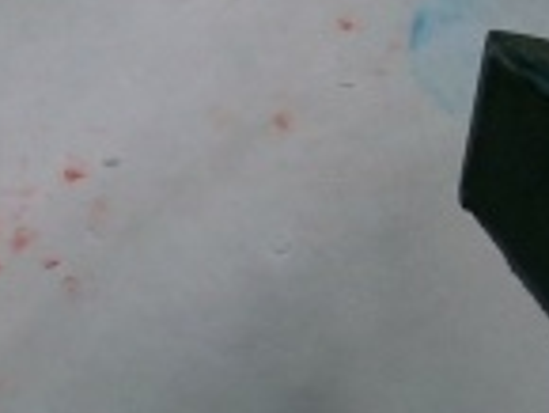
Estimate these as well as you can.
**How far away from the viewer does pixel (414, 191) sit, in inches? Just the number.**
6.4

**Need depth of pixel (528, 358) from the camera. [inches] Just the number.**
5.7

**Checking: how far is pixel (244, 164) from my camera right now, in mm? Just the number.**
169

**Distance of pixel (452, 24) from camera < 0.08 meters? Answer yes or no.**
no

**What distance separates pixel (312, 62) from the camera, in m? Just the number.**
0.181

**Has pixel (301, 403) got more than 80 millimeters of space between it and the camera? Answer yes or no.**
yes

